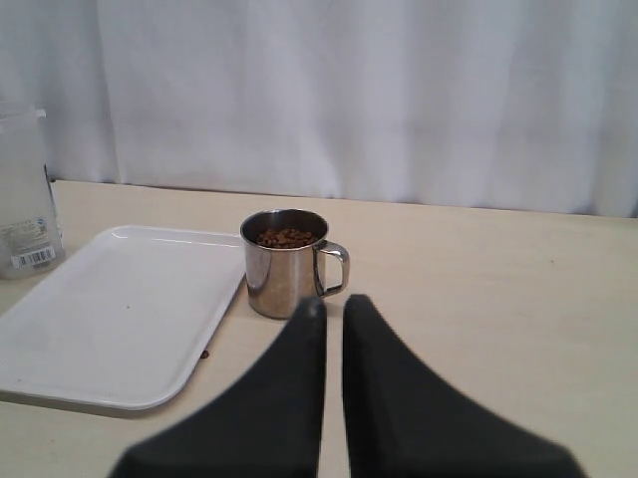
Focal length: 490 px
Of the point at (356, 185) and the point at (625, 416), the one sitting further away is the point at (356, 185).
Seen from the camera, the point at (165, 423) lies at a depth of 14 in.
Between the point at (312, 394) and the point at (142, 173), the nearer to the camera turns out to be the point at (312, 394).
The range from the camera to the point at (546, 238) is 25 in.
